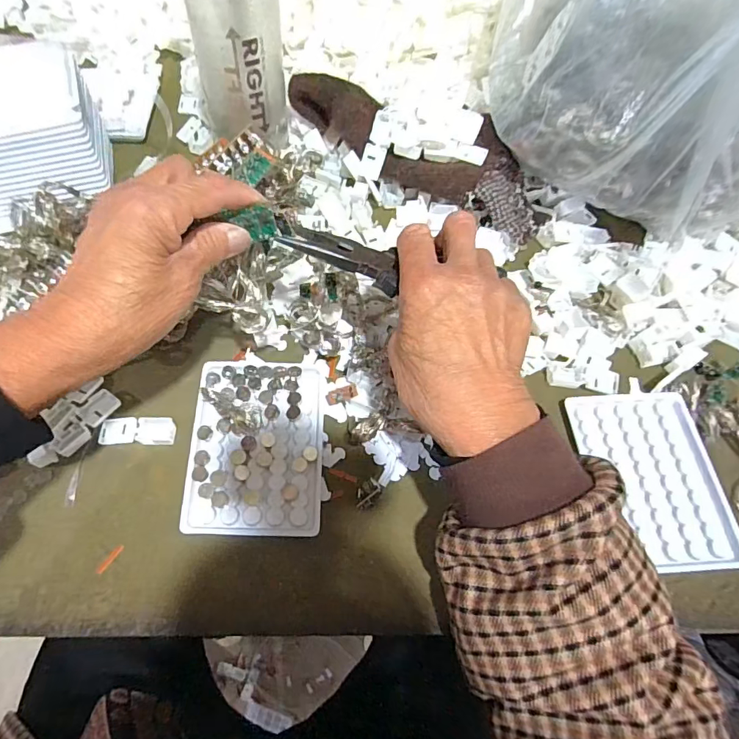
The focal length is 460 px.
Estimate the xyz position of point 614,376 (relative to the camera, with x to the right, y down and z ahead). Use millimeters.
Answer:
(195, 8, 391)

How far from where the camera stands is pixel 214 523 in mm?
298

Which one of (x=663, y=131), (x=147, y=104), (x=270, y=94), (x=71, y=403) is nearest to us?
(x=71, y=403)

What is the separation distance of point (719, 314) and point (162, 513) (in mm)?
479

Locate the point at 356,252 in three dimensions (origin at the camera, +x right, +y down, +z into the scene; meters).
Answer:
(-0.010, -0.074, 0.299)

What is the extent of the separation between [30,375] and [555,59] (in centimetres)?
40.5

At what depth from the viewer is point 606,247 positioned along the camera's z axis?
442mm

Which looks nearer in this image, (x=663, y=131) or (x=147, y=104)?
(x=663, y=131)

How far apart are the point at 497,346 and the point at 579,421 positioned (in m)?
0.147

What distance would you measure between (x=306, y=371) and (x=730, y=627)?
13.26 inches

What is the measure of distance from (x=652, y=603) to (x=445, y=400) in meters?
0.145

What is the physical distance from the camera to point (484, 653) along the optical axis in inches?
9.86

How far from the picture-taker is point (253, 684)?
825mm

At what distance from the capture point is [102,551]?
287 mm

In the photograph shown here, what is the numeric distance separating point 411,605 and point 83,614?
215mm

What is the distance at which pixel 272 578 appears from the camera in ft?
0.966

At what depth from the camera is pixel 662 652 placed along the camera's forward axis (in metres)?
0.234

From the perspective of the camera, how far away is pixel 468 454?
25.1cm

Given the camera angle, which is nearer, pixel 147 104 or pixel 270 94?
pixel 270 94

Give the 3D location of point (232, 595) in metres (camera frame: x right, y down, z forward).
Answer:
(-0.091, 0.151, 0.287)

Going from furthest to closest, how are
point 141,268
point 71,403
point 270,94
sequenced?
point 270,94 > point 71,403 > point 141,268

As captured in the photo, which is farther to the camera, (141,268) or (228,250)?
(228,250)

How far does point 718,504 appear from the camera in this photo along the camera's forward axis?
1.133 feet
